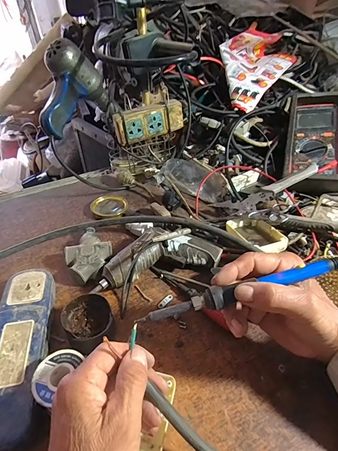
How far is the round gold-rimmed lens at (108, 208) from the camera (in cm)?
52.8
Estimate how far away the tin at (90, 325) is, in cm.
34.5
